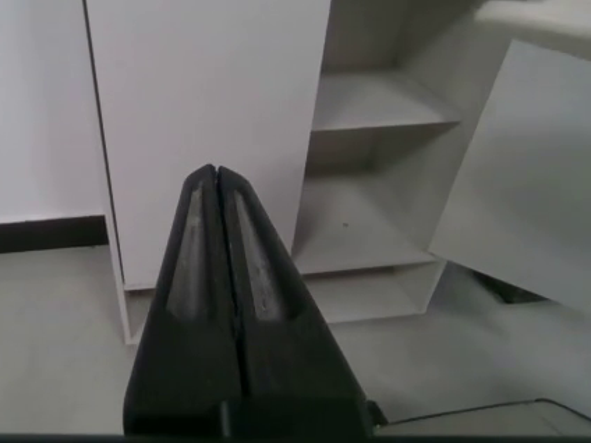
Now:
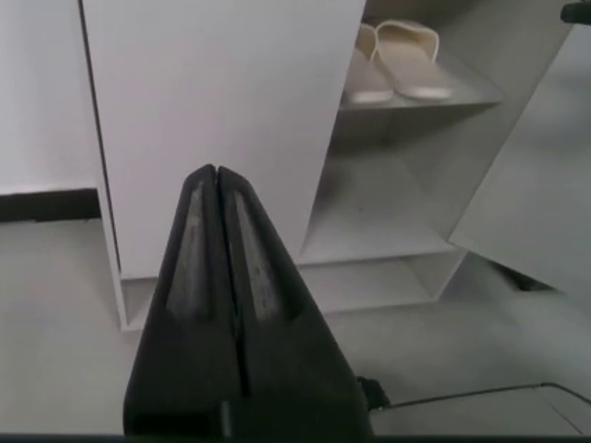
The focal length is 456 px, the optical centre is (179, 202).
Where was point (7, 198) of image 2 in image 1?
[19, 226]
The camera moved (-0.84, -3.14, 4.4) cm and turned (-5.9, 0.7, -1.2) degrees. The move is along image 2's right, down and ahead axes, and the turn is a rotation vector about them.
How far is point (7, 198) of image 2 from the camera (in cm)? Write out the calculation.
Same point in image 1: (19, 226)
Lens distortion: small
Corrected for the turn = (19, 226) rotated by (5.9, -0.7, 1.2) degrees = (13, 176)
Parallax in y = 176 - 198 = -22 px
Pixels from centre = 176 - 202 = -26 px
Depth = (focal length × move down - pixels from centre × move ahead) / parallax = (456 × (-3.14) - (-26) × 4.4) / (-22) = (-1431.84 - (-114.4)) / (-22) = -1317.44 / (-22) = 59.9 cm
